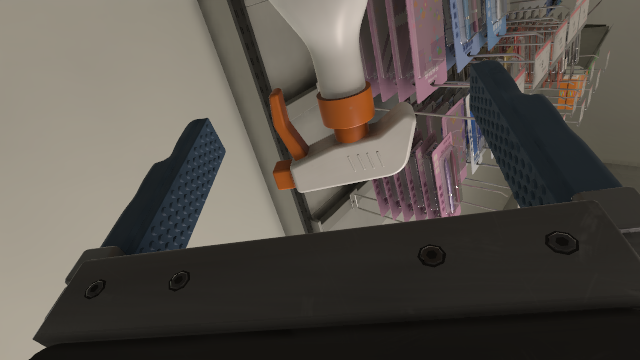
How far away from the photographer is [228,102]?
2.169 feet

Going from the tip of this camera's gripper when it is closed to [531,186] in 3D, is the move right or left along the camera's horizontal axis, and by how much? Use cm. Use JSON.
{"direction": "right", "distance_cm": 4.9}

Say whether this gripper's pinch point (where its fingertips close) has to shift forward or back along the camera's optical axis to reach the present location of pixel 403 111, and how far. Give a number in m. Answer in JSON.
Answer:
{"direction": "forward", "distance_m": 0.053}

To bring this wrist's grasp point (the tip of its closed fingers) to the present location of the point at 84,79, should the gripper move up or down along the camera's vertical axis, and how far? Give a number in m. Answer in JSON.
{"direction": "up", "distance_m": 0.111}

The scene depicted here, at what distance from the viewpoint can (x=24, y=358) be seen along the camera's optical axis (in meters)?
0.495

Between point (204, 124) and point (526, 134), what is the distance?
0.122 metres

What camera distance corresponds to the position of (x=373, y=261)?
0.064 m

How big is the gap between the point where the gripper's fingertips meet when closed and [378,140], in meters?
0.066

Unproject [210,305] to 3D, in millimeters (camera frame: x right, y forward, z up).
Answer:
(-21, 66, -24)

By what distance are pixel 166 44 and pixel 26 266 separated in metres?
0.379

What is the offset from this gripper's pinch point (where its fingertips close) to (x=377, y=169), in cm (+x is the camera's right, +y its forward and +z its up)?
(3.0, 7.0, -2.3)

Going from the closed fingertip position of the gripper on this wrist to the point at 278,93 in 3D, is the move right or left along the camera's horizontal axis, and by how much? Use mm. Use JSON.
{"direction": "left", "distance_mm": 31}

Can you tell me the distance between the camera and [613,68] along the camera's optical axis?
7.299ft

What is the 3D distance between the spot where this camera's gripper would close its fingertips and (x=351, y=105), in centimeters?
4.8

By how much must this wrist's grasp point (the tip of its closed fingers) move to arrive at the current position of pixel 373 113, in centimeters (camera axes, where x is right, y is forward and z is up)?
(2.6, 5.7, 1.0)

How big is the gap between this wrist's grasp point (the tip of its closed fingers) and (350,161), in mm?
72

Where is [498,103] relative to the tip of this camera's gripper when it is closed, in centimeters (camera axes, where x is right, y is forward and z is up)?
(5.1, -4.1, -0.5)

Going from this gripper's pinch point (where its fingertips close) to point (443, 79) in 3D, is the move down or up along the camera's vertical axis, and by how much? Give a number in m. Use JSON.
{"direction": "up", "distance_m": 0.130}

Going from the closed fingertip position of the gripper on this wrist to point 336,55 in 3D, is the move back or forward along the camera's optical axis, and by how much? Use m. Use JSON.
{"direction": "forward", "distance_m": 0.034}

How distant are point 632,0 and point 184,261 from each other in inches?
112.70
